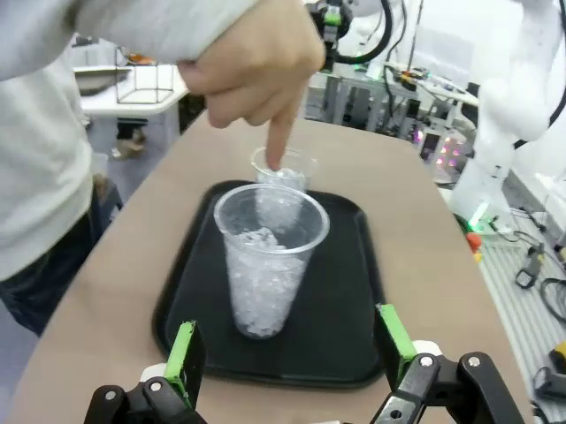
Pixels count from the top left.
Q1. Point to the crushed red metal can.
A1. No crushed red metal can in this image.

